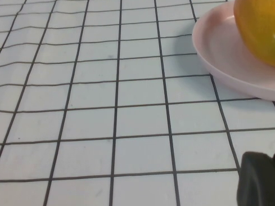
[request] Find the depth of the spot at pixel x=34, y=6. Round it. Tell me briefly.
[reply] 49 centimeters from the camera.
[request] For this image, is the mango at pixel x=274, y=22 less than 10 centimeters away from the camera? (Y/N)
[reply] N
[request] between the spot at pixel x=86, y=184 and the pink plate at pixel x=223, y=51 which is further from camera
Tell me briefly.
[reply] the pink plate at pixel x=223, y=51
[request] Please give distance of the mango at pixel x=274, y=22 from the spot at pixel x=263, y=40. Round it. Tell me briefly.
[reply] About 2 centimeters apart.
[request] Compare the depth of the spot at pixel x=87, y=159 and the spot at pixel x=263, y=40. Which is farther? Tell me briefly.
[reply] the spot at pixel x=263, y=40
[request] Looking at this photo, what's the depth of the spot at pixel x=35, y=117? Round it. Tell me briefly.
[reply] 32 centimeters.
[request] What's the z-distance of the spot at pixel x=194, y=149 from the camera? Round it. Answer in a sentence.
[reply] It's roughly 27 centimeters from the lens.
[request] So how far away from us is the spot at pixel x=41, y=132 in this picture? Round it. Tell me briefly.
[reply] Somewhere near 30 centimeters.
